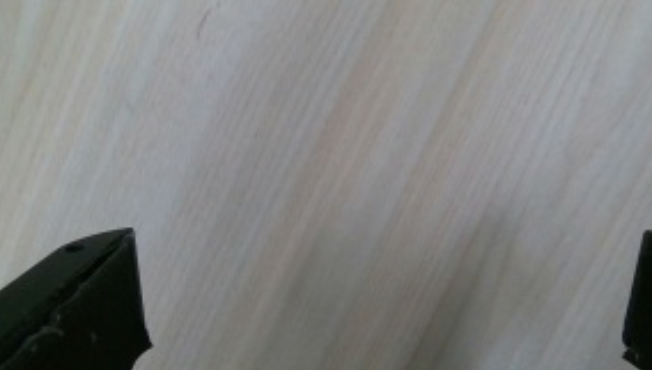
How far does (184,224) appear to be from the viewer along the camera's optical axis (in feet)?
0.472

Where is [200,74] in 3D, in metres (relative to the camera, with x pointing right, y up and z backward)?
(-0.036, 0.032, -0.147)

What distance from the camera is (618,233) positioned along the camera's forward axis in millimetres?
135

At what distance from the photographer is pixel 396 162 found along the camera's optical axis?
0.141m

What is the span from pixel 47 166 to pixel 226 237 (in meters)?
0.057

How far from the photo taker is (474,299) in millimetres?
136

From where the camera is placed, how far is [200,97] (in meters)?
0.147

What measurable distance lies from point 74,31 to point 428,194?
0.373ft

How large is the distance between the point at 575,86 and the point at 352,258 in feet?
0.259

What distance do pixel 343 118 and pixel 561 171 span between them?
2.47 inches

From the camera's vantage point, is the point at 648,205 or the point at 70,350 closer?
the point at 70,350

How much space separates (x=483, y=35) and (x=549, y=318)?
3.20 inches

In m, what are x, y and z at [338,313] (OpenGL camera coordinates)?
(0.004, -0.036, -0.138)

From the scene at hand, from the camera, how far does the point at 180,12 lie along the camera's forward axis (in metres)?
0.149

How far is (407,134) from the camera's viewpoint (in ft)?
0.465

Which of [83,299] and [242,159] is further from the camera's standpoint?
[242,159]

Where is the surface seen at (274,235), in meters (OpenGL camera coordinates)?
(-0.015, -0.015, -0.142)

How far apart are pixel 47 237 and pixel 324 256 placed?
0.082 meters

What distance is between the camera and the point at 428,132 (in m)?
0.141

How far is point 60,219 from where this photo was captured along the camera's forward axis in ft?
0.481

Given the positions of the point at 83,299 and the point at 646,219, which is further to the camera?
the point at 646,219
